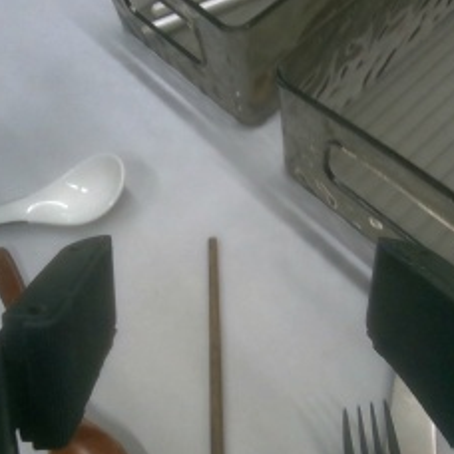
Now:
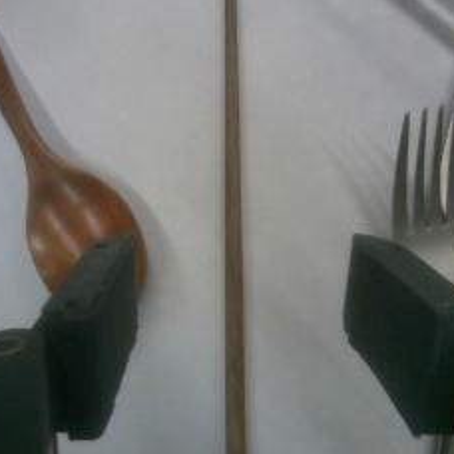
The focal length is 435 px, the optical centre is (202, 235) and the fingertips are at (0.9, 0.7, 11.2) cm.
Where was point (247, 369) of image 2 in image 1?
out of view
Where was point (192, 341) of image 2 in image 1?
out of view
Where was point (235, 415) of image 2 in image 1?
out of view
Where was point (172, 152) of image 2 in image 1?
[167, 402]
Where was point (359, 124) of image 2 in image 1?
[320, 382]
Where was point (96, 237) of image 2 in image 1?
out of view
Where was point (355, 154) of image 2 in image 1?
[318, 409]
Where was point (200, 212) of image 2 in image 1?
out of view
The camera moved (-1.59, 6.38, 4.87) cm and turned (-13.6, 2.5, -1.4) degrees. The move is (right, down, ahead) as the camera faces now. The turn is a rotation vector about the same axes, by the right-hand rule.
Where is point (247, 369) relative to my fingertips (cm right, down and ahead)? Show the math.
In image 1: out of view, so can't triangulate
Estimated depth: about 15.8 cm
Right of the camera = (x - centre x) * depth / focal length = (247 - 202) * 15.8 / 435 = 1.6 cm
Down from the camera = (y - centre y) * depth / focal length = (369 - 235) * 15.8 / 435 = 4.9 cm
From the fingertips = (right, down, depth) - fingertips = (1.6, 4.9, 15.8) - (0.9, 0.7, 11.2) = (0.7, 4.2, 4.6) cm
Between the fingers? no
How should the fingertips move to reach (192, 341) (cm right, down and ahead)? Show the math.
In image 1: out of view, so can't triangulate
Estimated depth: about 16.2 cm
Right of the camera = (x - centre x) * depth / focal length = (192 - 202) * 16.2 / 435 = -0.4 cm
Down from the camera = (y - centre y) * depth / focal length = (341 - 235) * 16.2 / 435 = 3.9 cm
From the fingertips = (right, down, depth) - fingertips = (-0.4, 3.9, 16.2) - (0.9, 0.7, 11.2) = (-1.3, 3.2, 5.0) cm
Between the fingers? no
